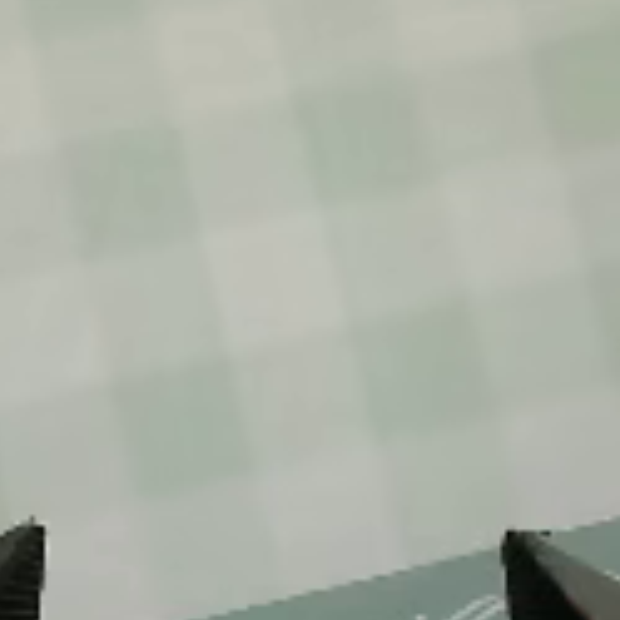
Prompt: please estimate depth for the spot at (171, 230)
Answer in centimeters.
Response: Estimated at 38.1 centimeters.

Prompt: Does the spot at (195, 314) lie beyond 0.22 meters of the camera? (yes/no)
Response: yes

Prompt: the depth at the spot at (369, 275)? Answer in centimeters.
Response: Its depth is about 38.0 centimeters.

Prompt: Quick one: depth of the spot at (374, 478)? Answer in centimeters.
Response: Roughly 37.0 centimeters.

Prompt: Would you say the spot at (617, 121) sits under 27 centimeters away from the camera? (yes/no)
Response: no

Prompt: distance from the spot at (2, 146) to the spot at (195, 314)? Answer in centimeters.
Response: Roughly 8.3 centimeters.

